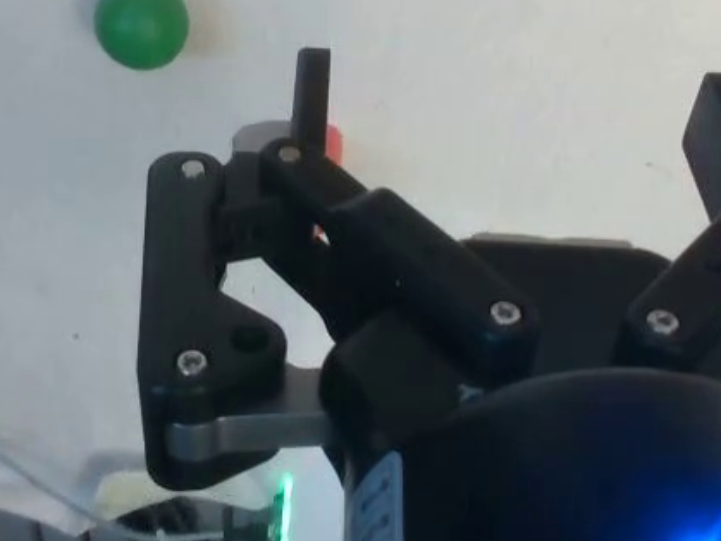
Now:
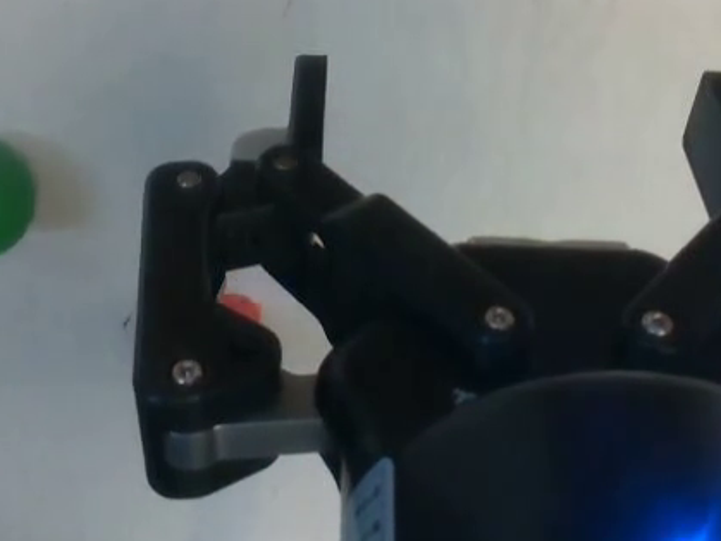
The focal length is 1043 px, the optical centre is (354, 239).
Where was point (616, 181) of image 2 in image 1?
[638, 50]
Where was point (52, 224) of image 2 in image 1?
[199, 53]
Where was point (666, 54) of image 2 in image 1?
out of view
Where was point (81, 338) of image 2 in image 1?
[198, 152]
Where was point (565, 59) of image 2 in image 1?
out of view
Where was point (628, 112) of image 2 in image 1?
out of view
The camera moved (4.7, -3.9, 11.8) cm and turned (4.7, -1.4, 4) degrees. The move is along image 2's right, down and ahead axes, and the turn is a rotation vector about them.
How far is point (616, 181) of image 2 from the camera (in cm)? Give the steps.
In image 1: (638, 50)
Lens distortion: small
With the camera's turn undone = (638, 50) rotated by (-4.7, 1.4, -4) degrees = (651, 116)
Disparity in y = 116 - 181 = -65 px
Pixels from centre = 116 - 239 = -123 px
Depth = (focal length * move down - pixels from centre * move ahead) / disparity = (1043 * (-3.9) - (-123) * 11.8) / (-65) = (-4067.7 - (-1451.4)) / (-65) = -2616.3 / (-65) = 40.3 cm
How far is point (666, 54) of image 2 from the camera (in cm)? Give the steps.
In image 1: out of view, so can't triangulate
Depth by eye: about 36.8 cm
